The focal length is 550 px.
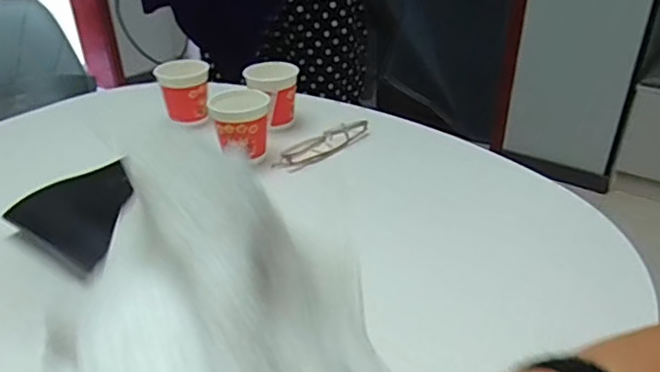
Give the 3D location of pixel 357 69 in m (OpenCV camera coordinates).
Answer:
(0.065, -0.276, 1.303)

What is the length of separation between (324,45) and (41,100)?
56.6 cm

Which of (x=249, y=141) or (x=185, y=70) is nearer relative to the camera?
(x=249, y=141)

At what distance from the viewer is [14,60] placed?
41.79 inches

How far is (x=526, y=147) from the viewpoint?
2640mm

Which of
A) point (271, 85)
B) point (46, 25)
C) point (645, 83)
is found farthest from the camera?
point (645, 83)

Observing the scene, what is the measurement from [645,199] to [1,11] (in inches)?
98.28

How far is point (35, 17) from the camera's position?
3.712 ft

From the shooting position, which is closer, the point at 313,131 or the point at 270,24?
the point at 313,131

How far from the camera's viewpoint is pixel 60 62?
1080 millimetres

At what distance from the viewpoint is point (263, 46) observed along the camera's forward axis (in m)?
1.17

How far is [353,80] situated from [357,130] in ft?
1.97

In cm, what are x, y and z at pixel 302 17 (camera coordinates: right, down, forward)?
(-5.7, -35.0, 113.4)

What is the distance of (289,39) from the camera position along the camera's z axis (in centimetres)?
116.2

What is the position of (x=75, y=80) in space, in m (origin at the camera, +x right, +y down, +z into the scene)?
(-0.461, -0.192, 0.994)

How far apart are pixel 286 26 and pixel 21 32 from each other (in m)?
0.54

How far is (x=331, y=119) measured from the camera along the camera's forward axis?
32.56 inches

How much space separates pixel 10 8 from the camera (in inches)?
45.46

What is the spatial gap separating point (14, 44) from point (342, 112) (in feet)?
2.36

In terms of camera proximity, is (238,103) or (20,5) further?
(20,5)

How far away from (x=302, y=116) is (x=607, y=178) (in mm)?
2053

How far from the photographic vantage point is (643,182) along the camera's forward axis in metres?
2.47

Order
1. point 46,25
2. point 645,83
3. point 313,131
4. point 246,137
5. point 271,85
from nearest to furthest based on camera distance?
point 246,137, point 271,85, point 313,131, point 46,25, point 645,83
